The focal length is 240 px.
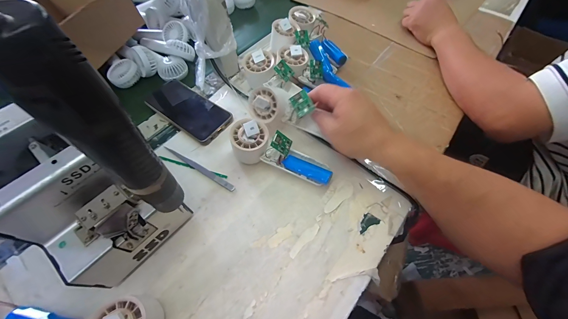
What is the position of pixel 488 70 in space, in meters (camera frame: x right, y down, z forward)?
(0.348, -0.152, 0.411)

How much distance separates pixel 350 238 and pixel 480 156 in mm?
451

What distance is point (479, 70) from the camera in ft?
1.38

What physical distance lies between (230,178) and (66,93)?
10.53 inches

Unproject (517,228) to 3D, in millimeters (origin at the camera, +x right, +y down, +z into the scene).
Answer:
(260, 77, 268)

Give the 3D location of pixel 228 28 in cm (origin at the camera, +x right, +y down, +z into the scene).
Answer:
(-9.6, -22.8, 41.8)

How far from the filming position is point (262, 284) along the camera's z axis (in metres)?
0.30

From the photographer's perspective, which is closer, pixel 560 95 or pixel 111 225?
pixel 111 225

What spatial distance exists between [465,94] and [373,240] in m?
0.32

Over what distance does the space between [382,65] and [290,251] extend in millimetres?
419

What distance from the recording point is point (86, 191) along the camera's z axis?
0.26 meters

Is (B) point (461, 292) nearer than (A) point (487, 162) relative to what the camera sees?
No

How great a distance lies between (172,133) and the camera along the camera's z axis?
428 mm

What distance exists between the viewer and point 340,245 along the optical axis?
1.078 ft

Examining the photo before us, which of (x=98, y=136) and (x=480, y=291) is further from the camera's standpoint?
(x=480, y=291)

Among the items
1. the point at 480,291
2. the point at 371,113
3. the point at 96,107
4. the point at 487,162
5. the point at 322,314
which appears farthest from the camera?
the point at 480,291

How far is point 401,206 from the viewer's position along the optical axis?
352mm

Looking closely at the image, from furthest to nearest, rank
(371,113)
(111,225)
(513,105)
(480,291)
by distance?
(480,291), (513,105), (371,113), (111,225)

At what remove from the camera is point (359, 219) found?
34.5 cm

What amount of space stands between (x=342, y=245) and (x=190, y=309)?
0.679 feet

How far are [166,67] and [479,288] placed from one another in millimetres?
1043

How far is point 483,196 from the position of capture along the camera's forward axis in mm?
280

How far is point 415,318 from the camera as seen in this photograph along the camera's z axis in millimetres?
734
